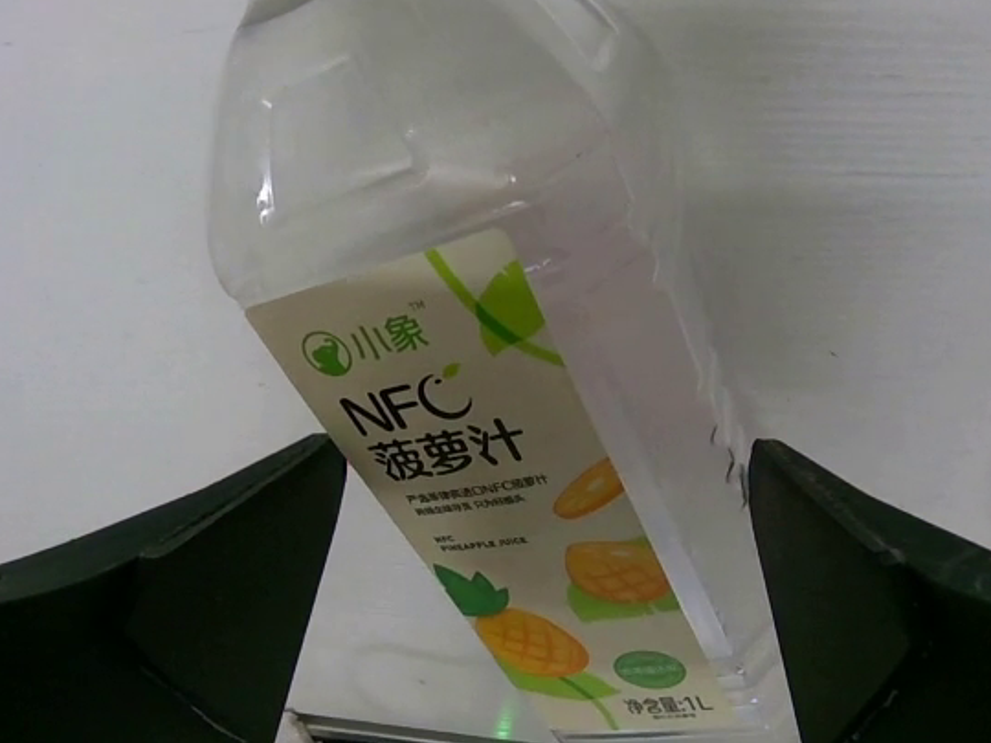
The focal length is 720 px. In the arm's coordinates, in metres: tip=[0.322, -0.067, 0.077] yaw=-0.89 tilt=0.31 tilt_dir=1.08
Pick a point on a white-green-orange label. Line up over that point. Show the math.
White-green-orange label: at (424, 360)
Going straight down, the gripper lands at: (542, 453)
Offset right in the picture ≈ -0.018 m
Offset up in the picture ≈ 0.030 m
Picture right, in the arm's axes = (cos(yaw), sin(yaw)) = (cos(-0.89), sin(-0.89)) = (0.629, -0.777)
Picture up, in the arm's axes = (-sin(yaw), cos(yaw)) = (0.777, 0.629)
Move = offset right × picture right + offset up × picture up = -0.018 × (0.629, -0.777) + 0.030 × (0.777, 0.629) = (0.012, 0.033) m
Goal = tip + move = (0.322, -0.067) + (0.012, 0.033) = (0.334, -0.034) m
Distance to move = √(0.012² + 0.033²) = 0.035 m
Lined up already (within 0.02 m)? 0.035 ≥ 0.02, so no
